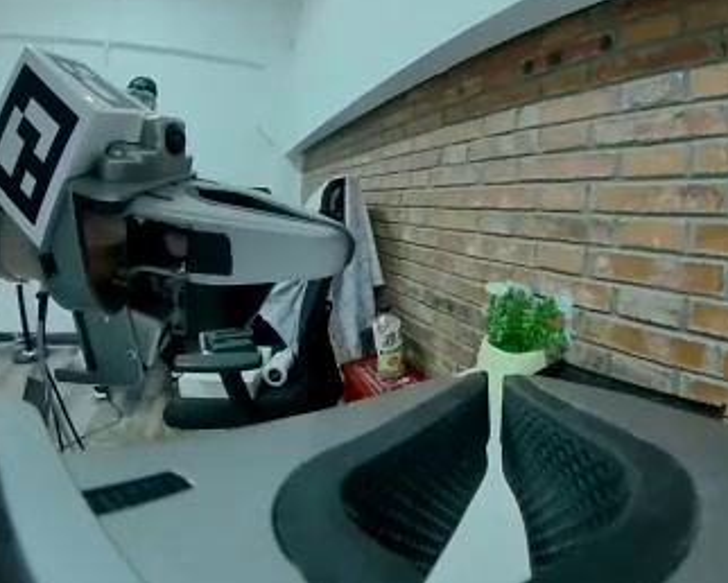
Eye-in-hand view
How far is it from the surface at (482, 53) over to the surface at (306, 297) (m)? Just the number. 0.947
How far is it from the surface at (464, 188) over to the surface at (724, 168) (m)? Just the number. 0.624
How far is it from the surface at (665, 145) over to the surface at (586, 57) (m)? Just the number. 0.251
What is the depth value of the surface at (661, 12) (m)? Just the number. 0.278
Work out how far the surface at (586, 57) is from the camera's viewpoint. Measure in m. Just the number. 0.436
